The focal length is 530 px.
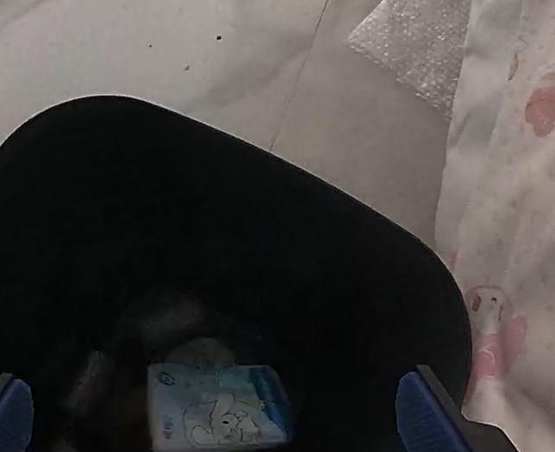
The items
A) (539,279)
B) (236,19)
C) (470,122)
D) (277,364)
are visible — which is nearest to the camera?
(539,279)

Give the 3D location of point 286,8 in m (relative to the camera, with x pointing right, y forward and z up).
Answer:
(0.016, 0.596, 0.259)

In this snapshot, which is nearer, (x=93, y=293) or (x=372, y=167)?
(x=93, y=293)

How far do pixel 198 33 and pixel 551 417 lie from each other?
1.795 feet

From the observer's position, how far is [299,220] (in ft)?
0.733

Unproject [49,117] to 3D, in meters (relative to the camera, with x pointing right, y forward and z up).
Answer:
(-0.097, 0.209, 0.047)

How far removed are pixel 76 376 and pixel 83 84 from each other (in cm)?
31.8

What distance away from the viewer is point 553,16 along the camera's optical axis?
0.209 m

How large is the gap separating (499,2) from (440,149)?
0.863 feet

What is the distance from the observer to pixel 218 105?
1.787 ft

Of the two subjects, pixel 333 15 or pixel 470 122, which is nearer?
pixel 470 122

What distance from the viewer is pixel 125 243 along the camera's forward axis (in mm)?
351

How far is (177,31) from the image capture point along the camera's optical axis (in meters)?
0.573

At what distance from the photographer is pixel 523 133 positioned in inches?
8.39

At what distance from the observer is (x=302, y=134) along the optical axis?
0.540 metres

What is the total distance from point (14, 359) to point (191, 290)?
174 millimetres

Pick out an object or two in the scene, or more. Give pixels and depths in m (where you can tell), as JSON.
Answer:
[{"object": "light blue tissue pack", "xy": [220, 411]}, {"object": "dark bin", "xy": [9, 252], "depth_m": 0.237}]

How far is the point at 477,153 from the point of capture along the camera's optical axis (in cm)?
27.6
